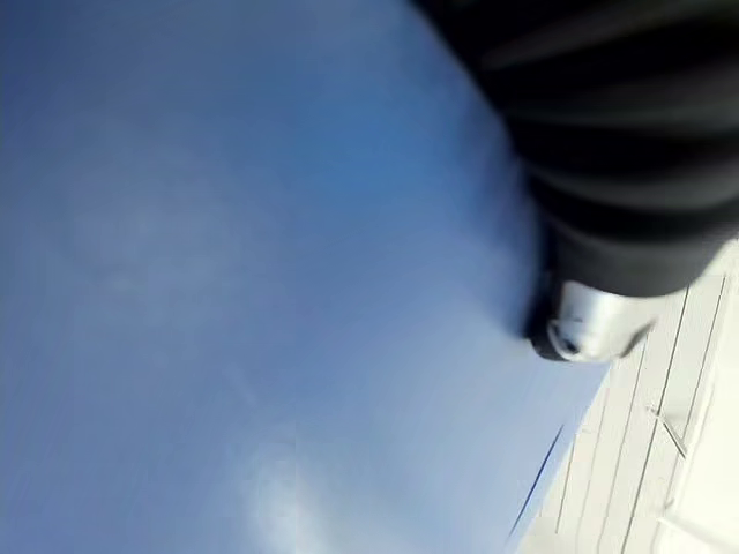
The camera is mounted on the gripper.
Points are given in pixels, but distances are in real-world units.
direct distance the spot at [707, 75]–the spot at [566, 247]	2.2 cm.
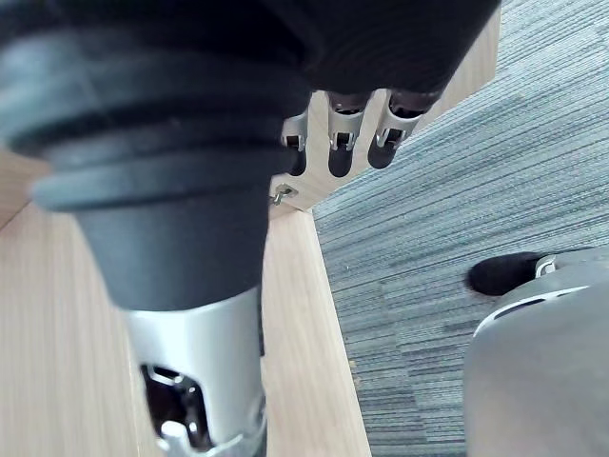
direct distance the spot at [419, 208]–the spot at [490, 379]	47.2 cm.
